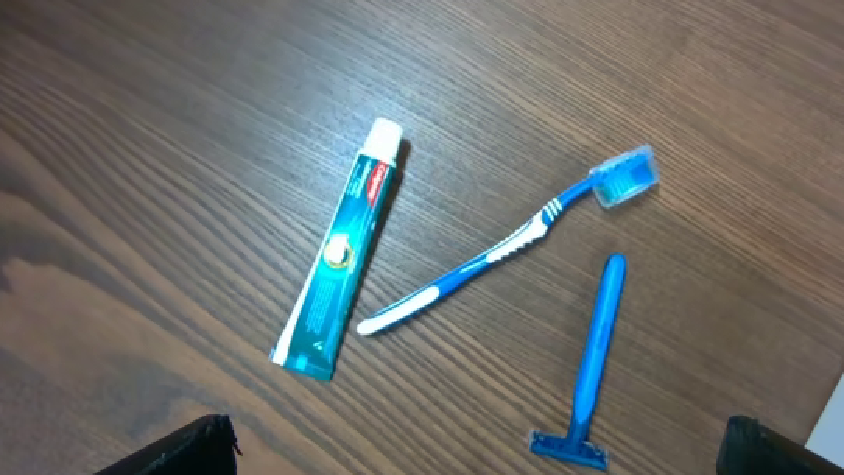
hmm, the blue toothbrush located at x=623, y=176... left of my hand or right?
right
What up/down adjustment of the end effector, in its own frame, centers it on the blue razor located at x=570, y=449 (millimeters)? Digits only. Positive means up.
-130
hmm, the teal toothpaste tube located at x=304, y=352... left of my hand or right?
left
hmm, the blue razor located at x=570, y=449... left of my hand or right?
right
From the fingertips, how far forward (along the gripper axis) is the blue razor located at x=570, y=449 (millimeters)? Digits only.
123
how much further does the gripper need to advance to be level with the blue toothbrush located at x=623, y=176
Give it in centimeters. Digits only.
19.9
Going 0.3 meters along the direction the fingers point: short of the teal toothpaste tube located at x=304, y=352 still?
no
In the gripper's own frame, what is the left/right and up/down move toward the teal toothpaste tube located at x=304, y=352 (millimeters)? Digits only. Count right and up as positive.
(-95, -91)
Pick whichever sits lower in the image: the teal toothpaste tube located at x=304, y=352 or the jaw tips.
the jaw tips
